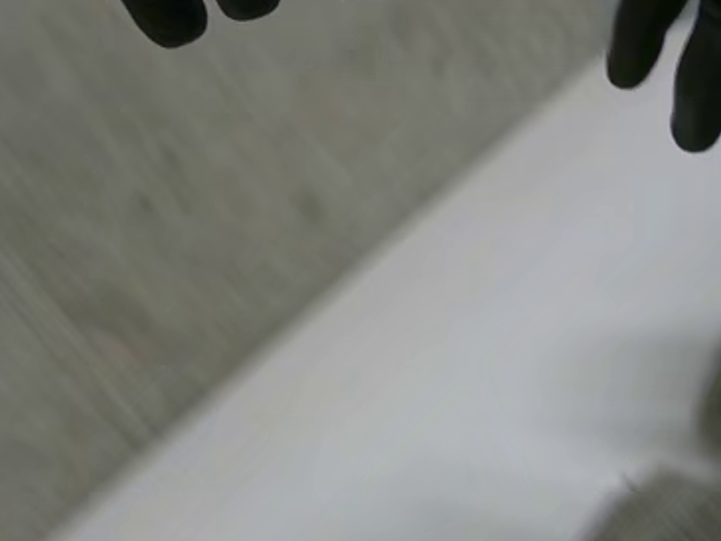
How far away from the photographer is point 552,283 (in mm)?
478

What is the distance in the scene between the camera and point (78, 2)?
0.58 meters

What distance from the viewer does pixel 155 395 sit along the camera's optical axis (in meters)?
0.60

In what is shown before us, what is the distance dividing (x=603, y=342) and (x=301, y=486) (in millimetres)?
181

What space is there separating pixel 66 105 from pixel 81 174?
0.164 feet

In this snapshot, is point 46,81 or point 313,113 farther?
point 313,113

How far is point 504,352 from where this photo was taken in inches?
17.20

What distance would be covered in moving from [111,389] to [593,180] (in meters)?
0.39

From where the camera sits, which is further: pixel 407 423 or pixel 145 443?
pixel 145 443

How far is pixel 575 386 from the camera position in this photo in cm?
37.8

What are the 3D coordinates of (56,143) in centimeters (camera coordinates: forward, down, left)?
(57.0, -9.0, 21.0)

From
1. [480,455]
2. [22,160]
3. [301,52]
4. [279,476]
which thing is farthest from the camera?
[301,52]

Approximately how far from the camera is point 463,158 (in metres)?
0.76

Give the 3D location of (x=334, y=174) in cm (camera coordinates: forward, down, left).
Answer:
(68.4, -8.4, 2.1)

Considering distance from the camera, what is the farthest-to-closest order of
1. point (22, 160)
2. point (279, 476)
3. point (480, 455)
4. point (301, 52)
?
point (301, 52) → point (22, 160) → point (279, 476) → point (480, 455)

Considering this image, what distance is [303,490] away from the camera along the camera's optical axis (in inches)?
17.09

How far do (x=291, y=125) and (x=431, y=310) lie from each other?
8.89 inches

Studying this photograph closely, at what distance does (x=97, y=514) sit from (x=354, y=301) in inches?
9.05

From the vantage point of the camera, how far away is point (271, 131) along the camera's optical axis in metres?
0.66

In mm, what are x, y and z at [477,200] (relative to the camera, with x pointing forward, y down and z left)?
(672, -62, -103)

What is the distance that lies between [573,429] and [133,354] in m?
0.36

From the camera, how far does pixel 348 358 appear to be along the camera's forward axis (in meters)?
0.54
